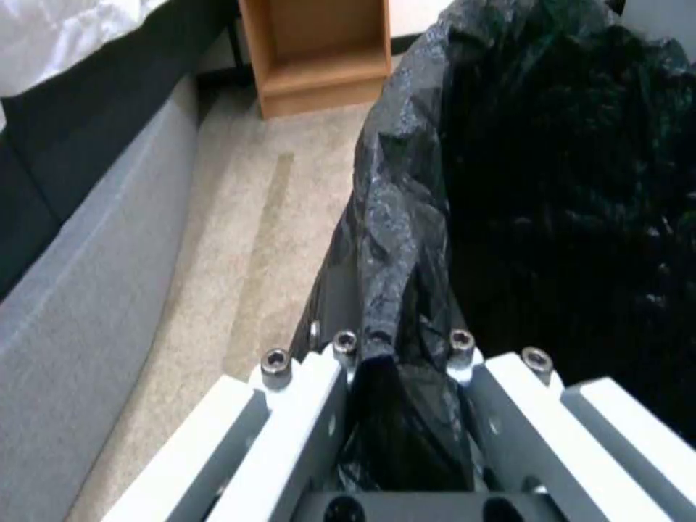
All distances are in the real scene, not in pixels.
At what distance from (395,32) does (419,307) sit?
133.3cm

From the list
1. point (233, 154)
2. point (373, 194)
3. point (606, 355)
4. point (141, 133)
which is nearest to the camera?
point (373, 194)

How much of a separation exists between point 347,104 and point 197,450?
1.068m

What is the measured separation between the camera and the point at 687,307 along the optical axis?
0.183m

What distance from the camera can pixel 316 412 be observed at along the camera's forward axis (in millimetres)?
76

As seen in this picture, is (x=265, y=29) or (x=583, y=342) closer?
(x=583, y=342)

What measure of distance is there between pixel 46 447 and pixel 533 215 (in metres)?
0.489

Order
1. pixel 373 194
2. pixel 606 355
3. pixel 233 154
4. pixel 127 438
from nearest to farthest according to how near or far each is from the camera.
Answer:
pixel 373 194
pixel 606 355
pixel 127 438
pixel 233 154

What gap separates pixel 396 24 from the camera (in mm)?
1252

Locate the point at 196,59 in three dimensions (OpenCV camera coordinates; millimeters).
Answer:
(-376, -377, 882)

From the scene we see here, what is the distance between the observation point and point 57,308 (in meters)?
0.389

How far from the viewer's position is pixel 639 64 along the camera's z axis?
6.17 inches

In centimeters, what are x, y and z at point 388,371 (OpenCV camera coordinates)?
(1.0, 2.0, 8.5)

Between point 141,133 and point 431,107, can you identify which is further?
point 141,133

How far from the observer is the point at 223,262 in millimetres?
672

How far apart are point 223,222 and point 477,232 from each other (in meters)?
0.650

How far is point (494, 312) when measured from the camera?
0.736ft

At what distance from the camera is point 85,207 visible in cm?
47.7

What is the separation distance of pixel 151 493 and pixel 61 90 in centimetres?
53.9

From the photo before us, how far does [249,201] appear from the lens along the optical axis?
801 millimetres

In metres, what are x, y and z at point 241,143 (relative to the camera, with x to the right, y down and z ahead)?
(-0.296, -0.246, 0.996)

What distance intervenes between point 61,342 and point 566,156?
0.493 m
